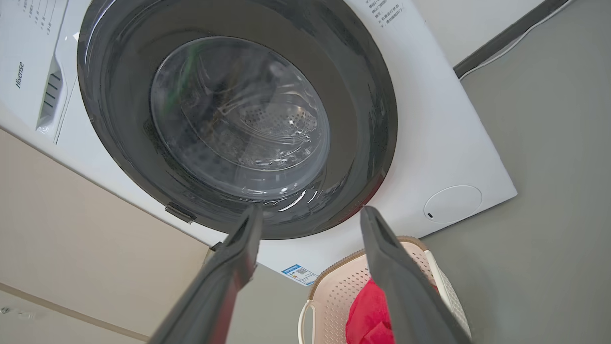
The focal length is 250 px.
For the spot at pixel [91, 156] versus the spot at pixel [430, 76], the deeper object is the spot at pixel [91, 156].
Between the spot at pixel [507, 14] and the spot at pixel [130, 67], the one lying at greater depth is the spot at pixel [507, 14].
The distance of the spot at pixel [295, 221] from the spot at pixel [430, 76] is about 36.3 centimetres.
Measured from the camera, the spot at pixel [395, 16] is 33.8 centimetres away.
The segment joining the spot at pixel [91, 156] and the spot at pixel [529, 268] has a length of 89.9 centimetres.
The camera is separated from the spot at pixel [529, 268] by 42.4 centimetres.
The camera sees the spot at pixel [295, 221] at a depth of 52.7 centimetres.
